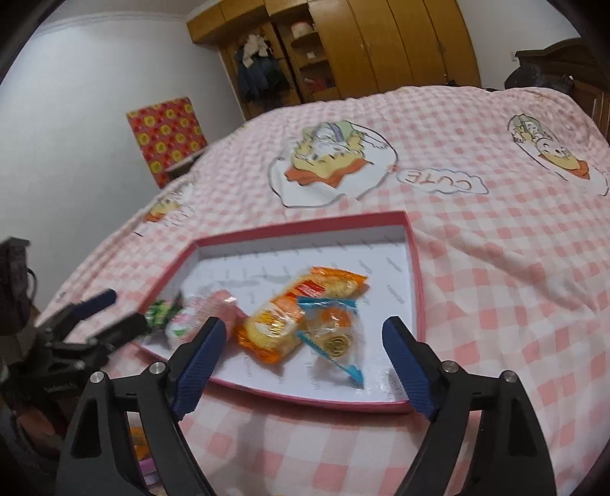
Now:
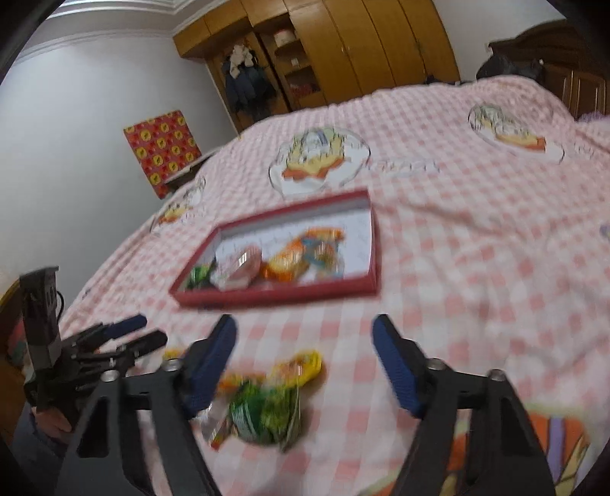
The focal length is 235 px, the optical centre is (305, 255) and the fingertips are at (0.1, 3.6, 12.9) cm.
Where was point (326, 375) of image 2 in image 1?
out of view
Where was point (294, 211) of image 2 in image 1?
[296, 232]
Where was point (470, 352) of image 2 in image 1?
out of view
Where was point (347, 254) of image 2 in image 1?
[371, 317]
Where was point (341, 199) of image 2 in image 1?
[363, 223]
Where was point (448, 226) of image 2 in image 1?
[513, 283]
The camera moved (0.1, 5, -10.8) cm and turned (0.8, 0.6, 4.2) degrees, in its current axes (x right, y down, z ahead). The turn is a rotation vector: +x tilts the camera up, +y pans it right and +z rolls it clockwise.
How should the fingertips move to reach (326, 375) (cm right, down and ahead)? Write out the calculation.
Same point in image 1: out of view, so can't triangulate
Depth by eye ≈ 15.8 cm
Right of the camera ≈ 1.6 cm
Down from the camera ≈ 8.9 cm
From the fingertips = (right, down, depth) − fingertips = (1.6, 8.9, 15.8) − (0.1, 3.6, 12.9) = (1.5, 5.3, 2.9) cm
Would closing now pinch that exact spot? no
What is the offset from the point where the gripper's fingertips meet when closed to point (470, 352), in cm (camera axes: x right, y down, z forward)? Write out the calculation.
Same point in image 1: out of view, so can't triangulate
Depth by eye ≈ 12.1 cm
Right of the camera ≈ 11.2 cm
Down from the camera ≈ 6.6 cm
From the fingertips = (right, down, depth) − fingertips = (11.2, 6.6, 12.1) − (0.1, 3.6, 12.9) = (11.1, 3.0, -0.8) cm
Would closing now pinch that exact spot? no
